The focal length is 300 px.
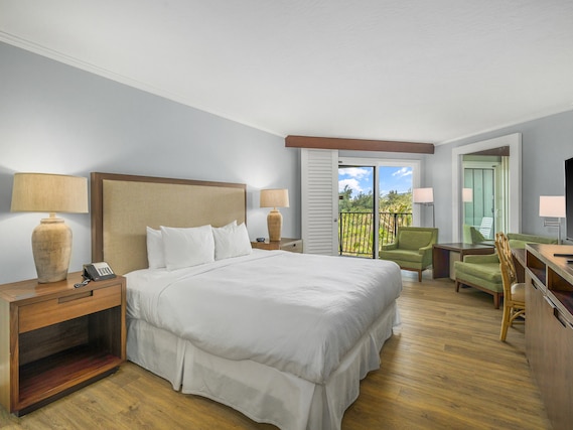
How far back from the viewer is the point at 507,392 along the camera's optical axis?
2.00 metres

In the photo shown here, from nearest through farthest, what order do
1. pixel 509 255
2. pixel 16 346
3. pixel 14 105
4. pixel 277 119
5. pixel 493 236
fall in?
pixel 16 346 < pixel 14 105 < pixel 509 255 < pixel 277 119 < pixel 493 236

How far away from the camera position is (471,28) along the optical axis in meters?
2.12

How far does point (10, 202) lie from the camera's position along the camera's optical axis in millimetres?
2283

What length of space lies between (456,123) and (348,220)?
9.08ft

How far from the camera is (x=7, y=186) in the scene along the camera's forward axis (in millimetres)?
2255

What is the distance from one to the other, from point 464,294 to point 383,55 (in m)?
3.37

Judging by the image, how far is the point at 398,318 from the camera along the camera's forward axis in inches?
117

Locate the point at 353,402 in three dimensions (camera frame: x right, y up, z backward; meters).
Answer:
(0.43, -1.18, -1.91)

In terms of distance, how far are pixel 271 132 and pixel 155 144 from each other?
2.18 metres

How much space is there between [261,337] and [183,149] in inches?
102

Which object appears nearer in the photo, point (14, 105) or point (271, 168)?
point (14, 105)

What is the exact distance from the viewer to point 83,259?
267 cm

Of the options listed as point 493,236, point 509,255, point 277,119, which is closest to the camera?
point 509,255

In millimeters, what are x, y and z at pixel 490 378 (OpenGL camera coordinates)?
(1469, -1171, -2167)

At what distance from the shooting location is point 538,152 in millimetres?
4223

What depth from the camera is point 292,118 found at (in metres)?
4.34

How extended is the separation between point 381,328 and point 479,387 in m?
0.74

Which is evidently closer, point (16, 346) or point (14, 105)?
point (16, 346)

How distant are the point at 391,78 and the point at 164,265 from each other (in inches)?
112

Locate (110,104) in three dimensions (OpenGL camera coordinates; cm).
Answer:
(-165, 104, -287)

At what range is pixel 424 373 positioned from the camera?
224 centimetres

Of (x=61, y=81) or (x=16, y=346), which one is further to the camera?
(x=61, y=81)
